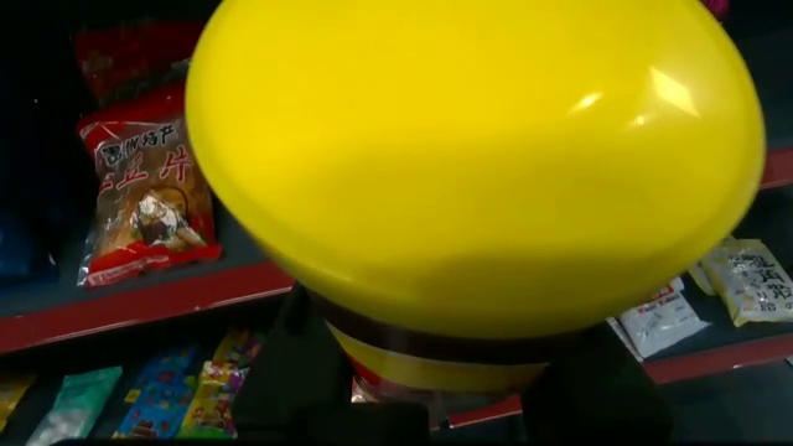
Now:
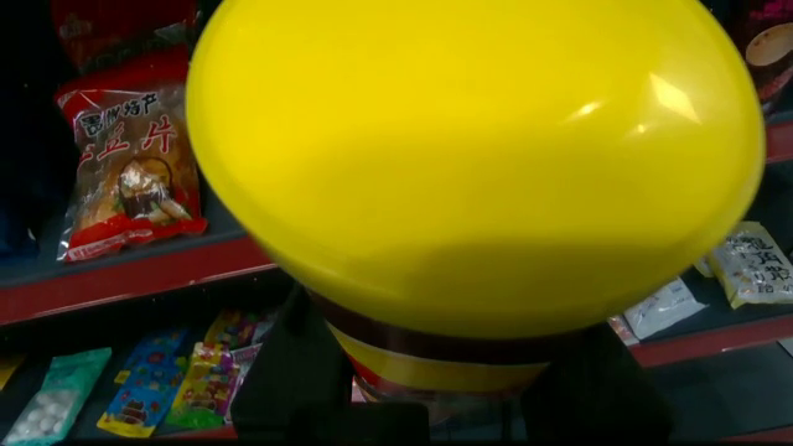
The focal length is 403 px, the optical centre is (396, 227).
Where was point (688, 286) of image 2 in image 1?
[690, 304]
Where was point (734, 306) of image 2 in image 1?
[737, 324]
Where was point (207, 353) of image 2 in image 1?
[216, 372]
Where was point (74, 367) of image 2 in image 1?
[85, 386]
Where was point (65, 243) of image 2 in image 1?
[85, 268]
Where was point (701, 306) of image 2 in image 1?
[704, 324]
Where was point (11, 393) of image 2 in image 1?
[24, 411]
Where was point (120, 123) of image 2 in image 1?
[139, 153]
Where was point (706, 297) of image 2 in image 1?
[709, 316]
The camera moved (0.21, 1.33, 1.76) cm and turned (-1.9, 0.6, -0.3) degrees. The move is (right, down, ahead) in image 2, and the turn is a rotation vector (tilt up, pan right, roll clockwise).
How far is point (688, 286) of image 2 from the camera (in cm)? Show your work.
In image 1: (690, 304)
Lens distortion: small
With the camera's turn undone = (690, 304) rotated by (1.9, -0.6, 0.3) degrees = (682, 291)
Shift in x = 682 - 688 = -6 px, too small to triangulate
Estimated depth ≈ 73.1 cm
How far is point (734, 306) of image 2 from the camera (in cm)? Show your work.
In image 1: (737, 324)
Lens distortion: small
With the camera's turn undone = (737, 324) rotated by (1.9, -0.6, 0.3) degrees = (727, 311)
Shift in x = 727 - 734 = -7 px, too small to triangulate
Estimated depth ≈ 69.5 cm
